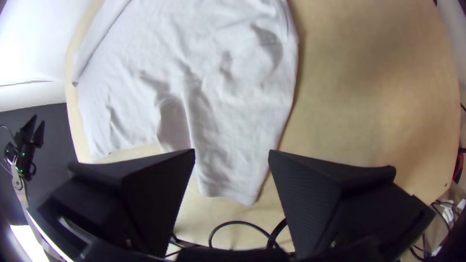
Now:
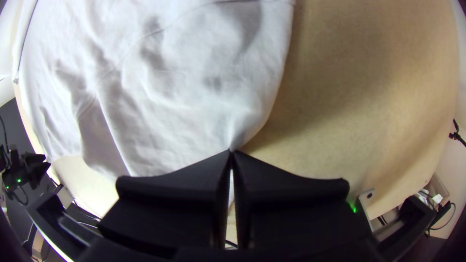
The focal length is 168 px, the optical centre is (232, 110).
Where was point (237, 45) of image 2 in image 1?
[271, 66]
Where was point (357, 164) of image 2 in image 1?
[360, 149]
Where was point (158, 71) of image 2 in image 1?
[229, 80]
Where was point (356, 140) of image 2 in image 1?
[353, 126]
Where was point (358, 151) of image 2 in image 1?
[358, 136]
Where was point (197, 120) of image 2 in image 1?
[248, 109]
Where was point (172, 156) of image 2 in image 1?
[226, 139]
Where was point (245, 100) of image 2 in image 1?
[276, 97]
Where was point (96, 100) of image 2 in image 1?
[179, 98]
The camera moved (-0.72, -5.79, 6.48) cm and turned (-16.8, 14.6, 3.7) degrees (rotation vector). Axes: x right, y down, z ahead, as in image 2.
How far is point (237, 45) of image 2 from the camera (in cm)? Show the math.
Same point in image 1: (271, 66)
Lens distortion: small
Corrected for the turn = (271, 66) rotated by (16.8, -14.6, -3.7) degrees = (225, 8)
Shift in y = 8 - 45 = -37 px
Pixels from centre = 8 - 110 = -102 px
Depth = (focal length · move down - pixels from centre · move ahead) / shift = (168 · (-5.79) - (-102) · 6.48) / (-37) = (-972.72 - (-660.96)) / (-37) = -311.76 / (-37) = 8.4 cm
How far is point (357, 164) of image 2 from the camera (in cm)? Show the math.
Same point in image 1: (360, 149)
Lens distortion: too large to triangulate
Depth by eye ≈ 10.7 cm
